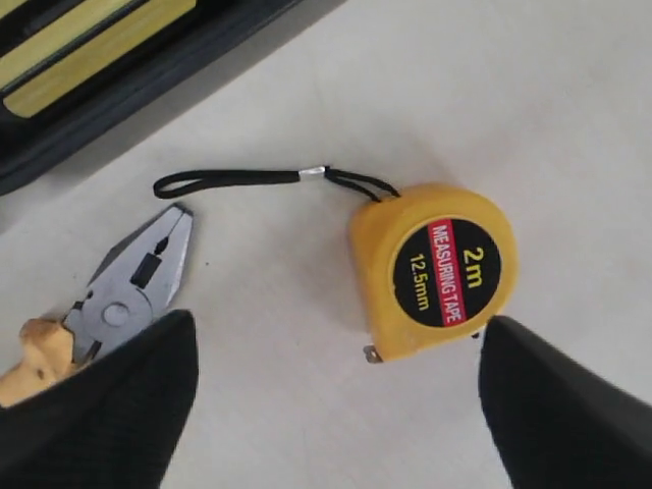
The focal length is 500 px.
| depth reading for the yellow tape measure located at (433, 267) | 0.180 m |
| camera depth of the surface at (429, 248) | 0.178 m |
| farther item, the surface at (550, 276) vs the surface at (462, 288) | The surface at (550, 276) |
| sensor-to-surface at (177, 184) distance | 0.174 m |
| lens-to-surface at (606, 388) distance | 0.085 m |
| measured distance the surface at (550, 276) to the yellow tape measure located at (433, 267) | 0.067 m |
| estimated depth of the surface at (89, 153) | 0.166 m |
